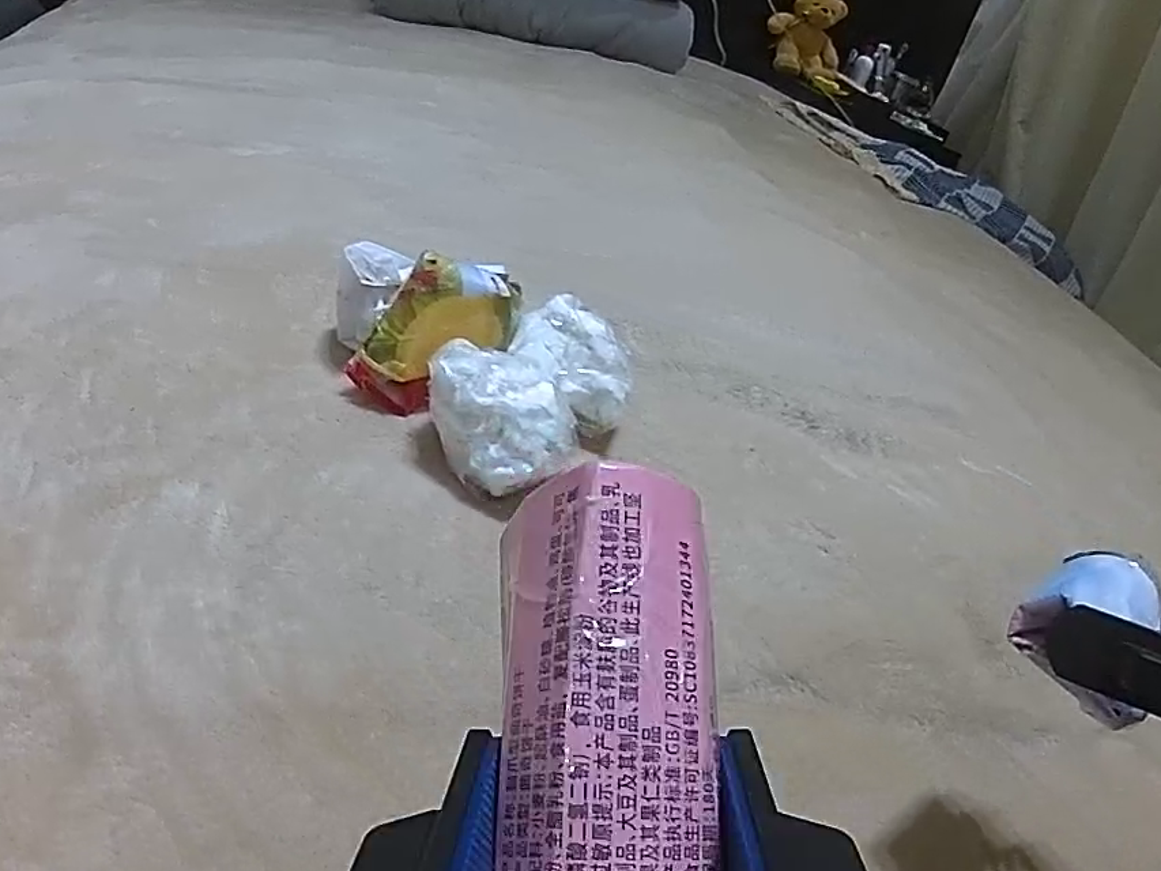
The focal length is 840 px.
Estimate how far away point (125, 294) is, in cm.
30.2
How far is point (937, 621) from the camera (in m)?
0.329
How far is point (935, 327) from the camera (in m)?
0.619
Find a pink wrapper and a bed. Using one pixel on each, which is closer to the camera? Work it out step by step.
Pink wrapper: pixel (609, 694), depth: about 10.4 cm
Bed: pixel (0, 524), depth: about 20.9 cm
Depths: 10.4 < 20.9
Answer: pink wrapper
